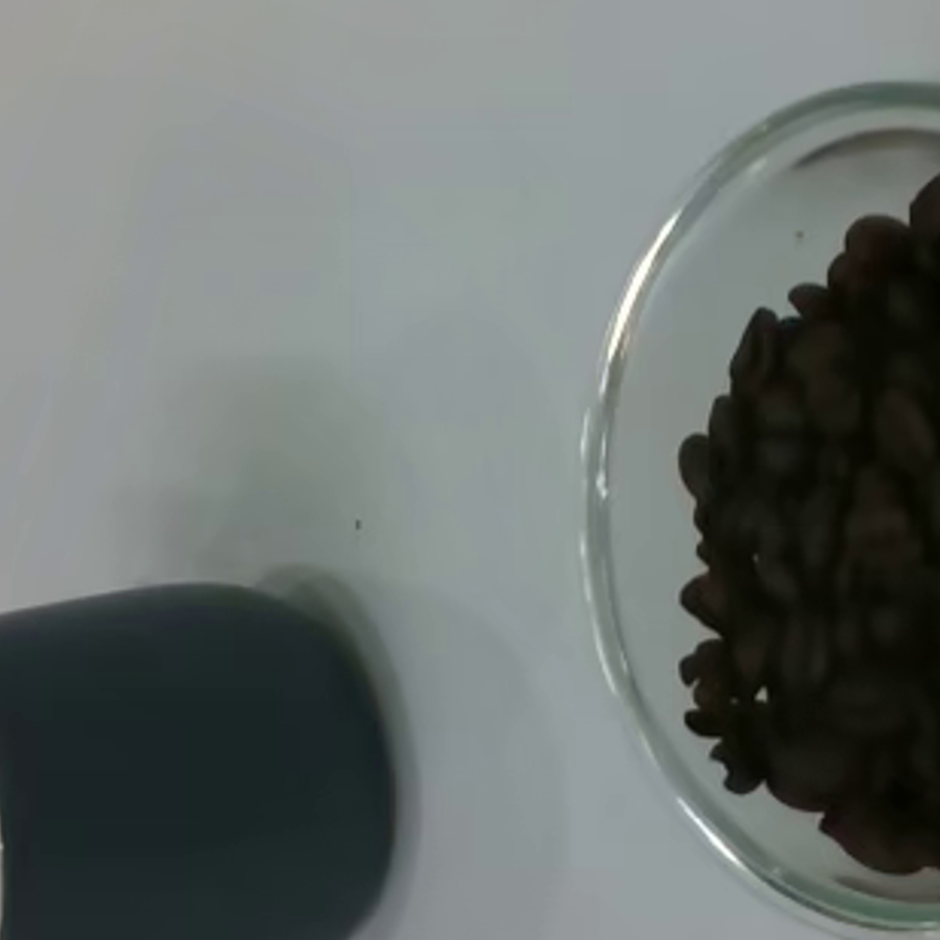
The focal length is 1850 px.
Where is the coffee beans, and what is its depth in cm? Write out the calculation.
Position in the image: (911, 561)
Edges: (927, 184), (927, 871)
Size in the image = 871 - 184 = 687 px
Physical size: about 7.2 cm
Distance = focal length * physical size / size in the image = 1850 * 7.2 / 687 = 19.4 cm
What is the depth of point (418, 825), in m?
0.391
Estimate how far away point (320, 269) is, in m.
0.408
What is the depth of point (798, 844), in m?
0.206
